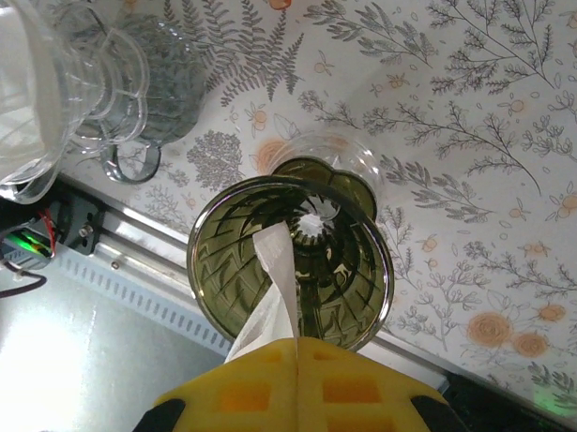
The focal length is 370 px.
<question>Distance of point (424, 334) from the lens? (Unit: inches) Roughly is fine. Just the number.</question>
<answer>15</answer>
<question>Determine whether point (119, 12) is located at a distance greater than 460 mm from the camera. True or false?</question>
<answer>false</answer>
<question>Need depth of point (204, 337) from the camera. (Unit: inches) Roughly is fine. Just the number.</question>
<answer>17</answer>
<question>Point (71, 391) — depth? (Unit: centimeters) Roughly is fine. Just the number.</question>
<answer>52</answer>
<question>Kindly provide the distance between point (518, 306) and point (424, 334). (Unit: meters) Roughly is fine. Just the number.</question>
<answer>0.09</answer>
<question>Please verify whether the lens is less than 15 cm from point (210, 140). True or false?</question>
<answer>false</answer>
